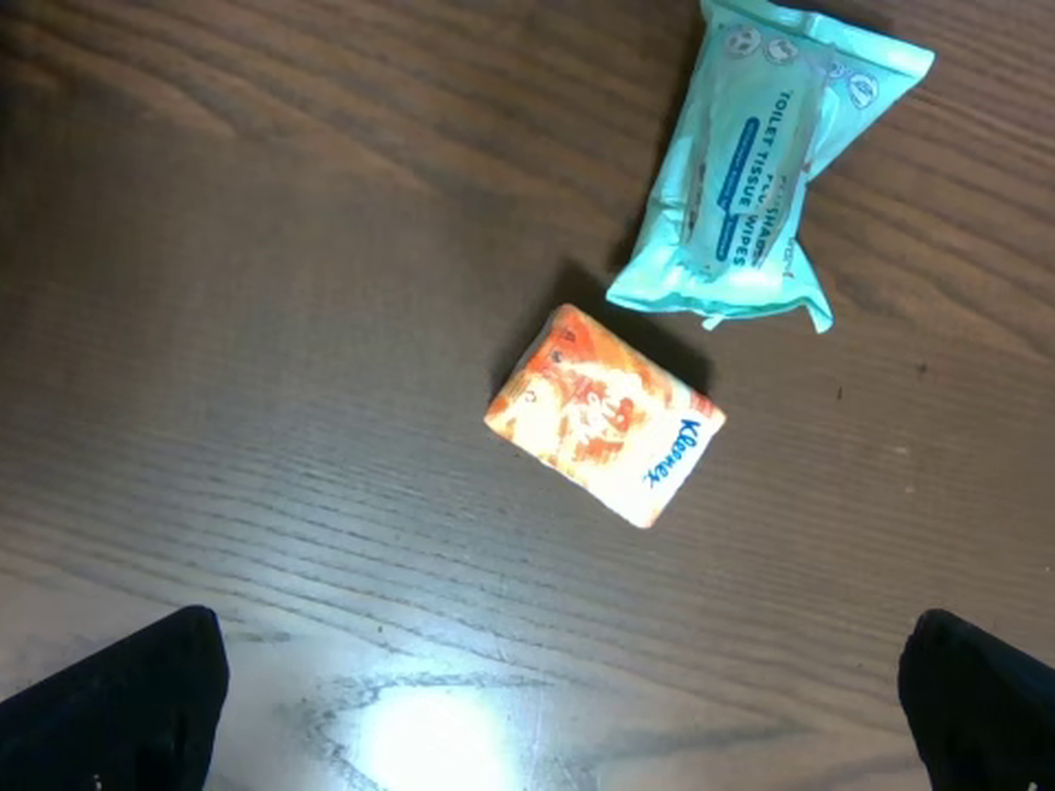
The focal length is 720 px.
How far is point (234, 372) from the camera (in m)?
0.270
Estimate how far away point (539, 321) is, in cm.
28.2
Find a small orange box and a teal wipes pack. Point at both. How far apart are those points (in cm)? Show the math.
Small orange box: pixel (594, 409), depth ≈ 25.6 cm
Teal wipes pack: pixel (801, 78), depth ≈ 24.2 cm
Difference across the image ≈ 13.3 cm
Depth difference = 25.6 - 24.2 = 1.4 cm
Total distance = √(difference across the image² + depth difference²) = √(13.3² + 1.4²) = 13.4 cm
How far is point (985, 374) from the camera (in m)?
0.306
